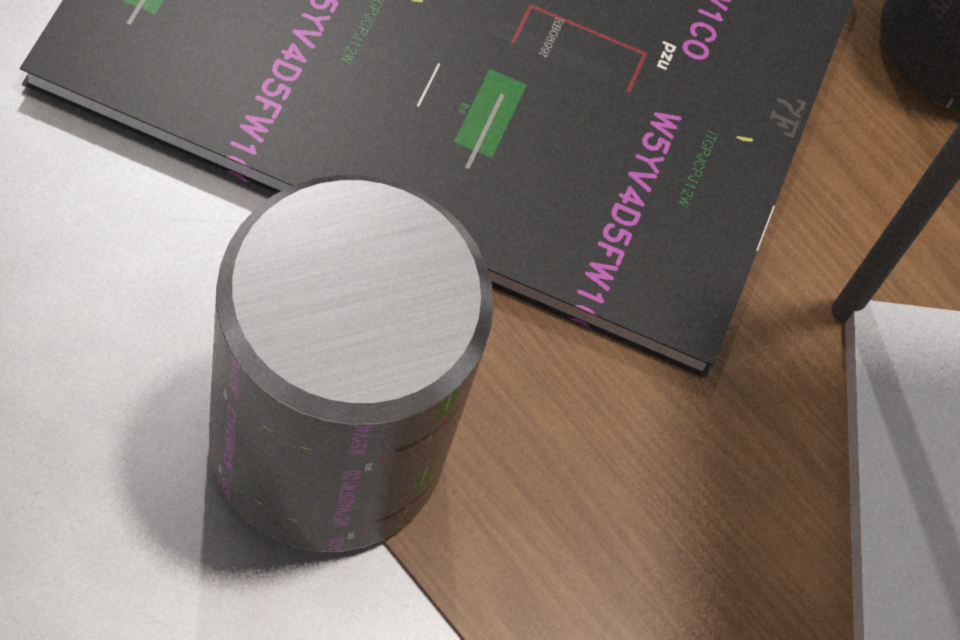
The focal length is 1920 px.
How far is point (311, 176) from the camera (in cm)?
63.6
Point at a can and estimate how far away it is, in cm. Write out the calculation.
Position in the image: (343, 358)
Endpoints: (214, 320), (464, 404)
Size in the image = √((464 - 214)² + (404 - 320)²) = 264 px
True size ≈ 7.2 cm
Distance = focal length · true size / size in the image = 1920 · 7.2 / 264 = 52.4 cm
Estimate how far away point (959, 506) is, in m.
0.619
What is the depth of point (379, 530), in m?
0.581
